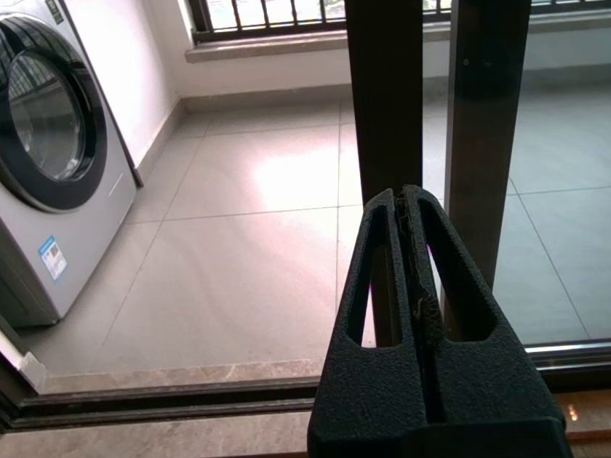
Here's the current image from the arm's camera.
> How much distance separates the camera from the floor track at (185, 402)?
Approx. 1.1 meters
> How much distance separates the camera from the point at (229, 124)?
Approx. 2.1 meters
> How much distance separates the camera from the point at (156, 209)?
Approx. 1.7 meters
> How much distance separates the camera from the point at (201, 307)?
Approx. 1.3 meters
> How much distance separates the camera from the point at (115, 432)?
Approx. 1.1 meters
> How much distance separates the camera from the point at (43, 326)?
Approx. 1.4 meters
